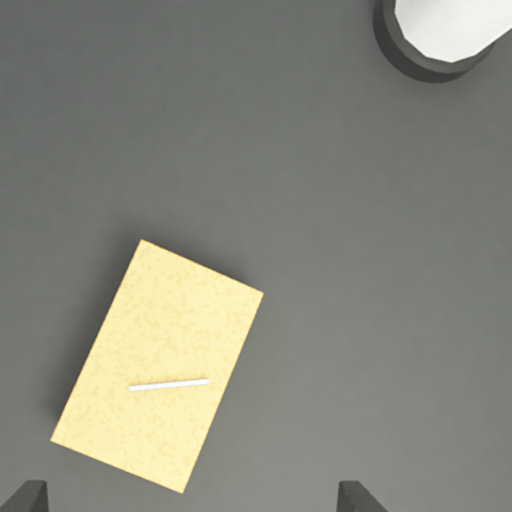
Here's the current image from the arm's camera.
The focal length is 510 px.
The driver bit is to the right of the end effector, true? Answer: nope
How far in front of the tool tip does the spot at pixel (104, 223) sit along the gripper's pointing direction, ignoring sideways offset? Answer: around 229 millimetres
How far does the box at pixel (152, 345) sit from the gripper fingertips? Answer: around 180 millimetres
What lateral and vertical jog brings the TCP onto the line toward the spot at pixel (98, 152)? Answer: 65 millimetres to the left / 65 millimetres up
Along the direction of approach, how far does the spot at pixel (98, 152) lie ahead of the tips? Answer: around 246 millimetres
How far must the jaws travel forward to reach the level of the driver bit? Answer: around 163 millimetres
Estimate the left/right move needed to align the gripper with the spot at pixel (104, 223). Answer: 61 millimetres to the left
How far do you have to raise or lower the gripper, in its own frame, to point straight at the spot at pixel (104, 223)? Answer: 20 millimetres up
